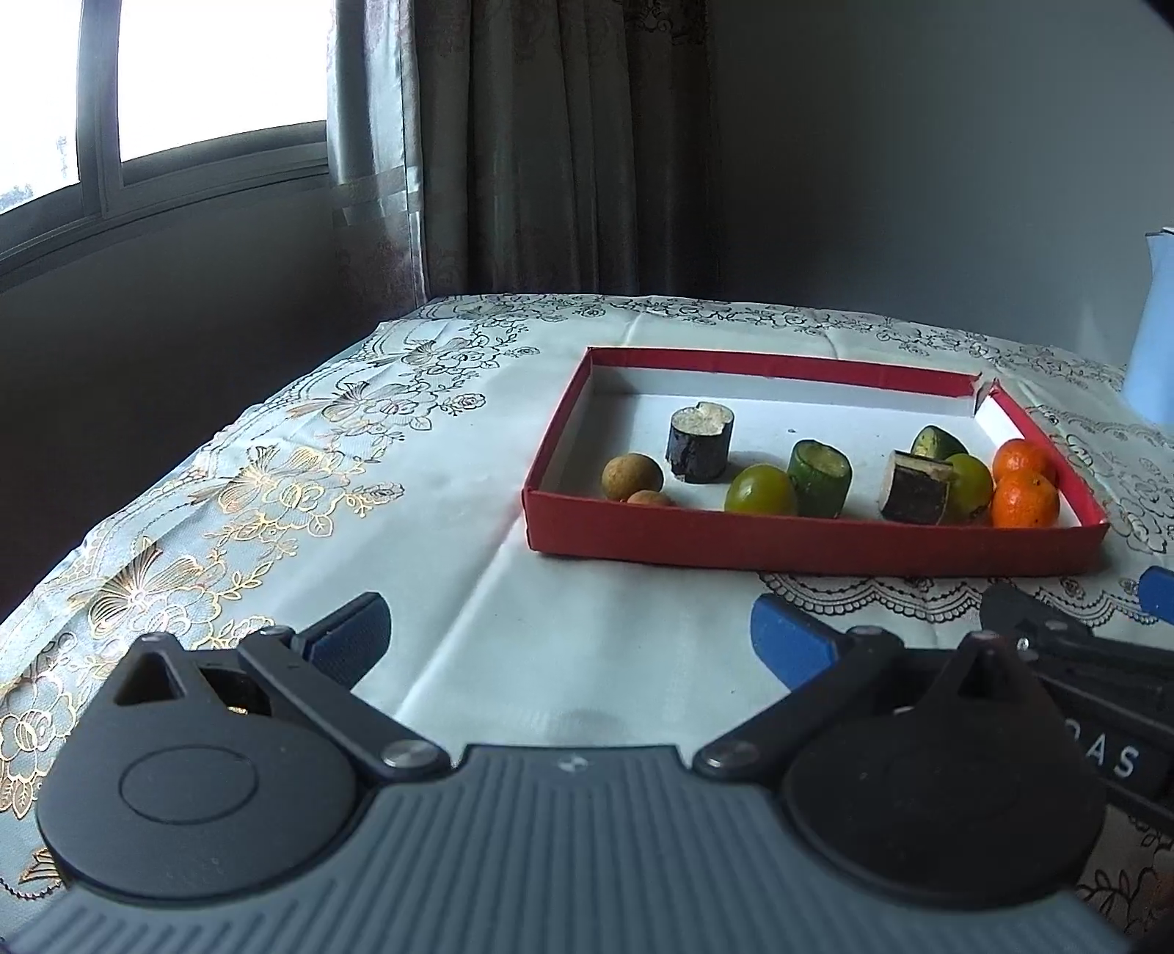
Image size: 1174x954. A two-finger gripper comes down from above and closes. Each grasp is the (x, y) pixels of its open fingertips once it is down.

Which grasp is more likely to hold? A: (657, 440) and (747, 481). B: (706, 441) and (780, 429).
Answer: A

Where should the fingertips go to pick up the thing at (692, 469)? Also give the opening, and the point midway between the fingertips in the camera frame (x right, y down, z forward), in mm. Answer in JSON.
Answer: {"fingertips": [[649, 456], [748, 465]], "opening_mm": 55, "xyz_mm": [70, -3, 297]}

